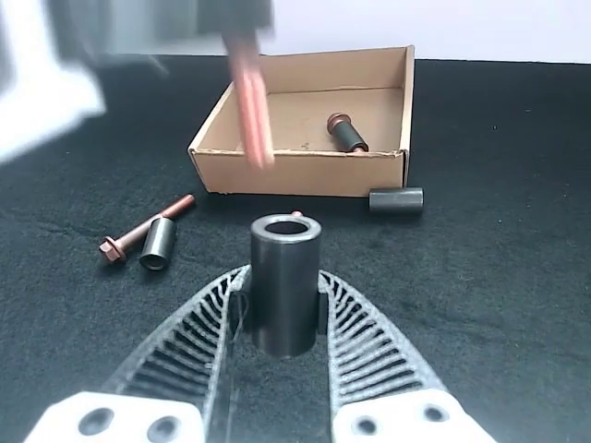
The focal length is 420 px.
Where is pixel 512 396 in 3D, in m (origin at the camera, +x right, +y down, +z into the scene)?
(0.094, 0.079, 0.189)

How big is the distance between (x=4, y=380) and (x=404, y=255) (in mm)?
242

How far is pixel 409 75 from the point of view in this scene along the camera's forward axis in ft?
1.114

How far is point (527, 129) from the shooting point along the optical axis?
1.070 ft

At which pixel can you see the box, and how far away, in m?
(295,173), 0.290 m

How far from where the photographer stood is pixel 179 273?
27.3 cm

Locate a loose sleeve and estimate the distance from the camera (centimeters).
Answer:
(398, 199), 27.3 centimeters

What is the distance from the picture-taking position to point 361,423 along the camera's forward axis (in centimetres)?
7.6

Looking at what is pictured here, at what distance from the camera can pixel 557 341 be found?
203 mm

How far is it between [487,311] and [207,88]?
37.7cm

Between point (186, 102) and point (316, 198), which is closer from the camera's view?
point (316, 198)

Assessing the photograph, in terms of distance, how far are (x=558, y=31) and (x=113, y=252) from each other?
0.418 metres

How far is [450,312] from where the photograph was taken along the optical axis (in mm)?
223

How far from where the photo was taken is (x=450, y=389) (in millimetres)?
195

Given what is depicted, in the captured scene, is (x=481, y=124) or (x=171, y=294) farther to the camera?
(x=481, y=124)

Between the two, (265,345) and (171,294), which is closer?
(265,345)

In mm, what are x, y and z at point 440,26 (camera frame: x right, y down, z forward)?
(132, -192, 411)

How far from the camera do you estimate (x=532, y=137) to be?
1.042 feet

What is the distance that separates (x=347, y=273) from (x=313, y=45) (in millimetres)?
316

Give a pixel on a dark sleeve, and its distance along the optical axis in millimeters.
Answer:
(286,281), 116 millimeters
